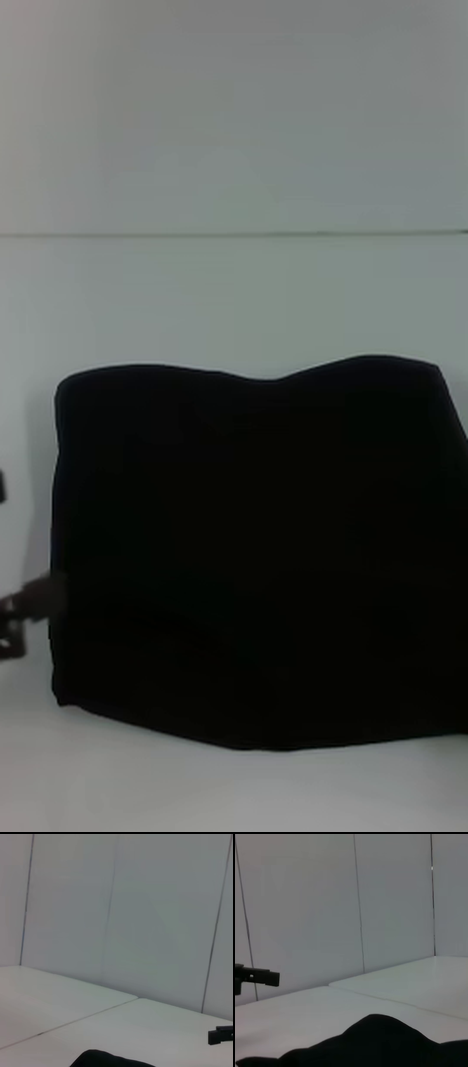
Measured from the camera, point (397, 957) is 115 cm away.
Measured from the camera, point (433, 865) is 122 cm away.
Measured from the camera, point (415, 888) is 117 cm away.
Measured from the camera, point (427, 925) is 123 cm away.
Measured from the camera, point (243, 894) is 78 cm away.
Measured from the camera, point (374, 926) is 106 cm away.
